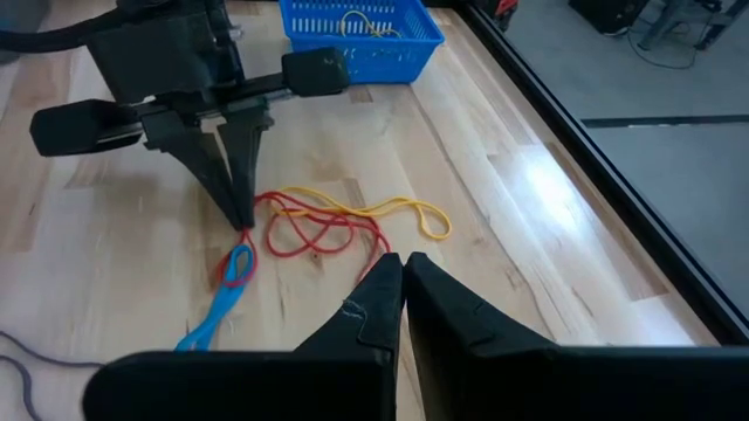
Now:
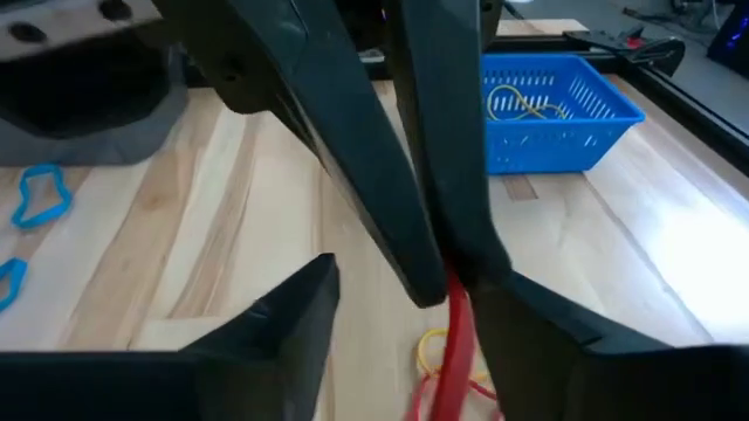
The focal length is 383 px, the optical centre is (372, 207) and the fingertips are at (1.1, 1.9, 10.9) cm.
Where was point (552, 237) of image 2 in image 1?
[378, 128]
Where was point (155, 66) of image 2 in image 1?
out of view
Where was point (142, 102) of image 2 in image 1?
out of view
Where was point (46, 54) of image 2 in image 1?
out of view
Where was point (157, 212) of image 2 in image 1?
[38, 108]
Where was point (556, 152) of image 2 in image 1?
[386, 66]
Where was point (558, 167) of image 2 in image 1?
[390, 79]
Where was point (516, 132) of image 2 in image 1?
[353, 48]
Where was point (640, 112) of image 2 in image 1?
[442, 36]
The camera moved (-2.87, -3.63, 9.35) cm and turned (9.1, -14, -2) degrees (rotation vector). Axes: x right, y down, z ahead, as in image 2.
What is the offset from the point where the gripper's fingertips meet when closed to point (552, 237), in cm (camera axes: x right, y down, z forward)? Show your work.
In image 1: (378, 128)
Lens distortion: small
Without the rotation = (378, 128) rotated by (-9.1, 14, 2) degrees = (475, 190)
Parallax in x = 475 − 552 = -77 px
Pixels from centre = 475 − 372 = 103 px
Depth = (focal length × move right − pixels from centre × move ahead) / parallax = (383 × (-2.87) − 103 × 9.35) / (-77) = (-1099.21 − 963.05) / (-77) = -2062.26 / (-77) = 26.8 cm
Right of the camera = (x − centre x) × depth / focal length = (552 − 372) × 26.8 / 383 = 12.6 cm
Down from the camera = (y − centre y) × depth / focal length = (237 − 207) × 26.8 / 383 = 2.1 cm
Offset = (right, down, depth) − fingertips = (12.6, 2.1, 26.8) − (1.1, 1.9, 10.9) = (11.5, 0.2, 15.9) cm
Between the fingers? no
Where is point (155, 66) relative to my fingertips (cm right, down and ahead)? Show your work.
In image 1: out of view, so can't triangulate
Estimated depth ≈ 10.9 cm
Right of the camera ≈ -6.3 cm
Down from the camera ≈ -4.1 cm
Offset = (right, down, depth) − fingertips = (-6.3, -4.1, 10.9) − (1.1, 1.9, 10.9) = (-7.4, -6.0, 0.0) cm
Between the fingers? no
